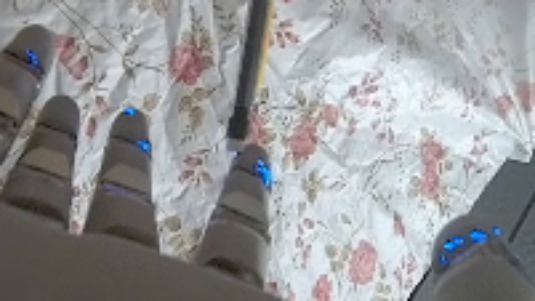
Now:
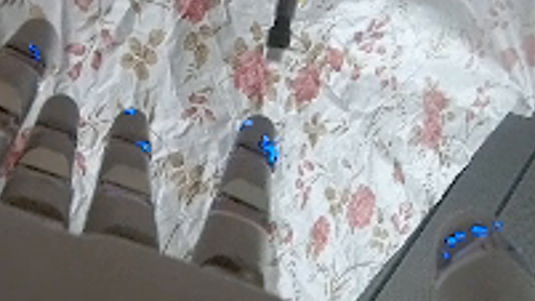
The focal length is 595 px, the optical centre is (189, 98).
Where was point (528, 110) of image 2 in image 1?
[525, 155]
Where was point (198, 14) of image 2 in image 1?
[192, 77]
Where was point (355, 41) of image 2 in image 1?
[349, 95]
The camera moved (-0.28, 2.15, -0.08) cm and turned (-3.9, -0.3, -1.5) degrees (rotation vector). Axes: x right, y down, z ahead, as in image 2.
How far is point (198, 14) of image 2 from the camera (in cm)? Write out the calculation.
In image 1: (192, 77)
Lens distortion: small, but non-square pixels can throw off triangulation
Estimated depth ≈ 72.2 cm
